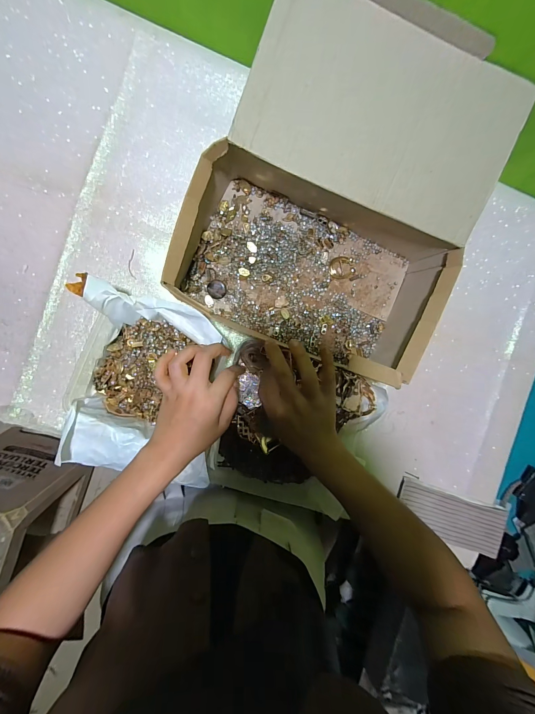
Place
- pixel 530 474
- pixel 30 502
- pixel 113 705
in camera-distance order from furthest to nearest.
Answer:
1. pixel 30 502
2. pixel 530 474
3. pixel 113 705

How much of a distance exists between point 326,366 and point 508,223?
0.439 meters

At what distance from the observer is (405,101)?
32.5cm

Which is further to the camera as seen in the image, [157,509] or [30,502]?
[30,502]

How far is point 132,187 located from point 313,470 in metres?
0.452

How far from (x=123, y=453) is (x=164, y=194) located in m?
0.360

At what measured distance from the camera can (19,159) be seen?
375 mm

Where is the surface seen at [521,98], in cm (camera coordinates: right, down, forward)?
(28.8, -29.4, 32.1)

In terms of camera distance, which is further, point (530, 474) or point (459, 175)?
point (530, 474)

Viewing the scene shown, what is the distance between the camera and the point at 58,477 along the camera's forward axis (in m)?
0.872

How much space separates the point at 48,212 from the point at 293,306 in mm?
370

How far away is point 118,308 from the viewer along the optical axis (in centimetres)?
35.2

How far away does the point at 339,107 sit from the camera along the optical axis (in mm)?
322

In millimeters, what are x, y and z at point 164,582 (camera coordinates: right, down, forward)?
(-92, 197, 266)

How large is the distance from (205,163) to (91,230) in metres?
0.202

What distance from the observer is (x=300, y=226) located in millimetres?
437

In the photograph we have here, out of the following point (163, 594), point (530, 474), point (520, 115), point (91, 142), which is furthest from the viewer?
point (530, 474)

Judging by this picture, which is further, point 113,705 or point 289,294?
point 289,294

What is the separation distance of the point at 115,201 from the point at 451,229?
0.453 m

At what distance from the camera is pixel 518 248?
482 mm

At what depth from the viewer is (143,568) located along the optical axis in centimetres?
28.9

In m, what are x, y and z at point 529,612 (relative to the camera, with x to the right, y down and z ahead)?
(0.532, 0.516, 0.641)

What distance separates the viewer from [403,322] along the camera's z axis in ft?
1.401
